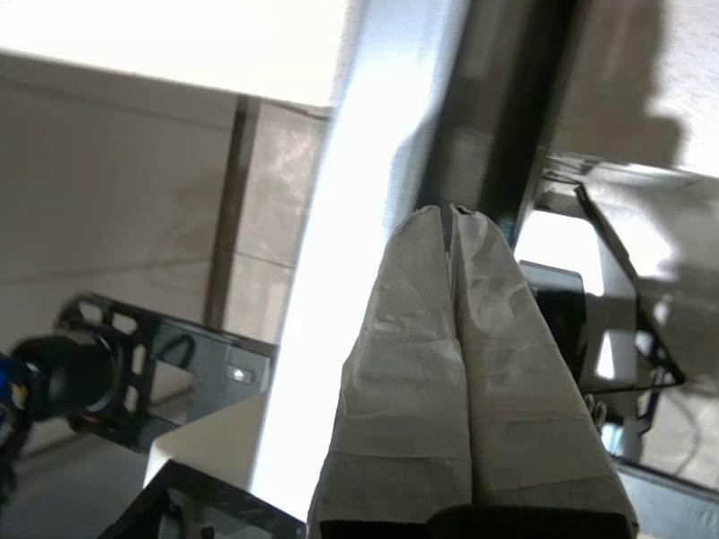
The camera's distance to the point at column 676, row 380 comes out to one hundred four centimetres.
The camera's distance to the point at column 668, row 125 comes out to thirty-eight centimetres.
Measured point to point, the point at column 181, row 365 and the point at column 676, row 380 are eighty-nine centimetres apart.
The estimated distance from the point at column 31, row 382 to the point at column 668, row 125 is fifty-five centimetres.
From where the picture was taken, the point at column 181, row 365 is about sixty centimetres away.
